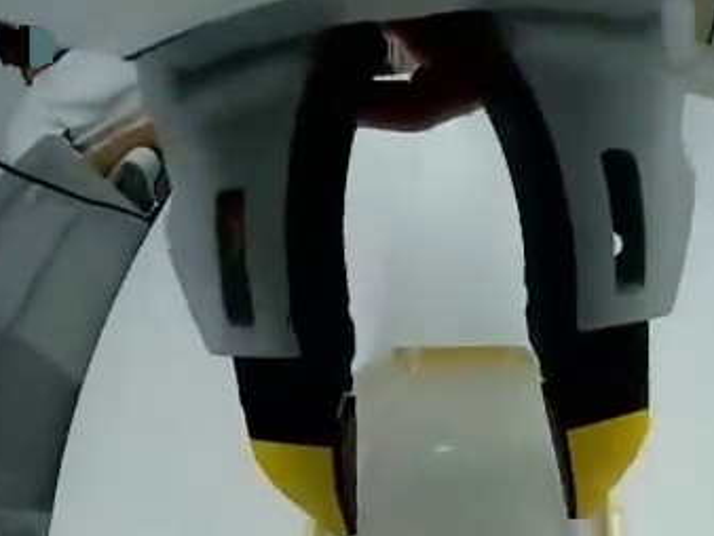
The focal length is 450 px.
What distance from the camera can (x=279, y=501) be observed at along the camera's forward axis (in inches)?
8.77

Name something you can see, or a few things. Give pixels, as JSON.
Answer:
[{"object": "yellow latch", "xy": [463, 355]}]

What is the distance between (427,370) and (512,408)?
0.184 feet

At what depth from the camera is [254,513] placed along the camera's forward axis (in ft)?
0.723

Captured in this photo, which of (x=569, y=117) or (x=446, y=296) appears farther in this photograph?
(x=446, y=296)

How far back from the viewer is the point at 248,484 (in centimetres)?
23.4

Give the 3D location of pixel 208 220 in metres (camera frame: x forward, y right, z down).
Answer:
(0.084, -0.029, -0.010)

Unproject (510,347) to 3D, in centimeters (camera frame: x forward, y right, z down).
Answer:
(25.9, 9.4, 4.8)

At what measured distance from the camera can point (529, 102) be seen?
0.066 meters

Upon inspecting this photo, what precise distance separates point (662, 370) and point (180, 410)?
0.322m

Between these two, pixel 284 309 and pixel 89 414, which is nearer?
pixel 284 309

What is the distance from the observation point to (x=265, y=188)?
0.259ft

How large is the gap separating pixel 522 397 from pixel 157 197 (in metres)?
0.864

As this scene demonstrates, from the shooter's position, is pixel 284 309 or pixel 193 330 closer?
pixel 284 309

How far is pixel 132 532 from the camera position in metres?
0.226

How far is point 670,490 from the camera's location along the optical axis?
0.570ft

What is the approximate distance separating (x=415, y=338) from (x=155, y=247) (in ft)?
0.952

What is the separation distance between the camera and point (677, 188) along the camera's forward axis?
0.064m
